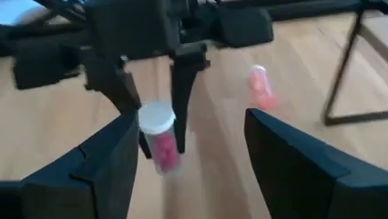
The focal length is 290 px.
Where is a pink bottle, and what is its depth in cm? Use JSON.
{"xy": [161, 136], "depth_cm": 19.5}
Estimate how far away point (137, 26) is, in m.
0.146
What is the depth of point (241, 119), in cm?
37.5
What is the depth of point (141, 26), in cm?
14.6
